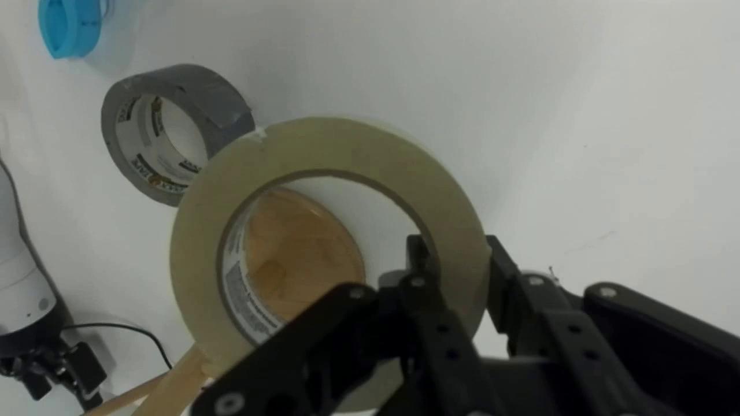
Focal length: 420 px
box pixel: Can't see any box.
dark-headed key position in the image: Dark-headed key not visible.
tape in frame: Yes.
